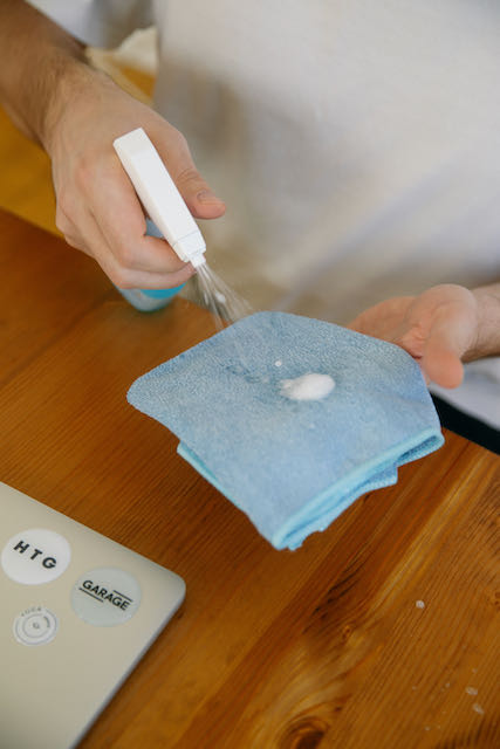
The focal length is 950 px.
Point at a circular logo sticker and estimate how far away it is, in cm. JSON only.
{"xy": [105, 596], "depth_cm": 64.2}
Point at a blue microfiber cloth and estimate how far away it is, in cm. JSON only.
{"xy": [285, 430], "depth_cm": 62.8}
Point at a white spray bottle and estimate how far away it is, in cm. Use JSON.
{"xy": [159, 212], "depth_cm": 68.2}
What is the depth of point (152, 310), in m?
0.831
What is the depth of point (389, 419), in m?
0.638
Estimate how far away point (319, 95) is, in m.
0.910
